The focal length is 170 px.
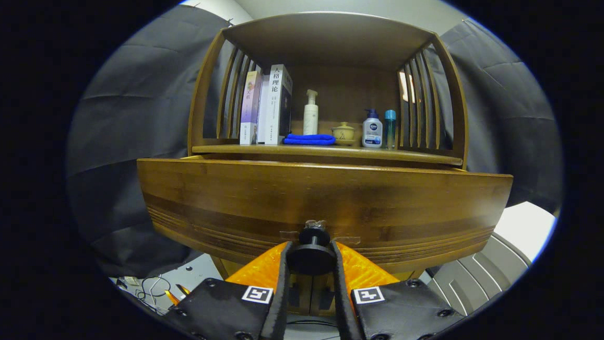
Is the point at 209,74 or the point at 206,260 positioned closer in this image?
the point at 209,74

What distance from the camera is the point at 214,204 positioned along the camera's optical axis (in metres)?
0.163

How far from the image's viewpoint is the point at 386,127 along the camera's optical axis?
1.572 feet

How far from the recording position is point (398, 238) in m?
0.142

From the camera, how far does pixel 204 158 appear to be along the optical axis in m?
0.296

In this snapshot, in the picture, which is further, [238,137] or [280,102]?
[238,137]

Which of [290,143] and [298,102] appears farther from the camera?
[298,102]

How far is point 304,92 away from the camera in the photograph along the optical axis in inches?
22.95

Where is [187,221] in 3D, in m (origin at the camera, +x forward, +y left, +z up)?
(0.175, 0.151, -0.073)

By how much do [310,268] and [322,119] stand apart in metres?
0.570

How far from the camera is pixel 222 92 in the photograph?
14.71 inches

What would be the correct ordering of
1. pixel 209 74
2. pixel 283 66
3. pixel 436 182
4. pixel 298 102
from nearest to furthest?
pixel 436 182, pixel 209 74, pixel 283 66, pixel 298 102

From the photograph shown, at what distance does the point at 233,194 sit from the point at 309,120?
0.392 metres

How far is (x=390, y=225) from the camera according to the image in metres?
0.141

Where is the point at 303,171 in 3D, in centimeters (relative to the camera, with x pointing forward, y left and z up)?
(14.4, -0.1, -0.1)

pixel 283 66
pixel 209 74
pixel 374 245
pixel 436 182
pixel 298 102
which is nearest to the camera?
pixel 436 182

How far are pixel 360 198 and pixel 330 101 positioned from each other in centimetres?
54.1

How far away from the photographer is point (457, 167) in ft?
0.716

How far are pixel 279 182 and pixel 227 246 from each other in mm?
118

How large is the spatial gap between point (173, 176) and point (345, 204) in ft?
0.665

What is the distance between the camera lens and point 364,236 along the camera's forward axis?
5.78 inches

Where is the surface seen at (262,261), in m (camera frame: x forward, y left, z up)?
(0.102, 0.029, -0.073)

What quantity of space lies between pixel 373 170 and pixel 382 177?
12mm
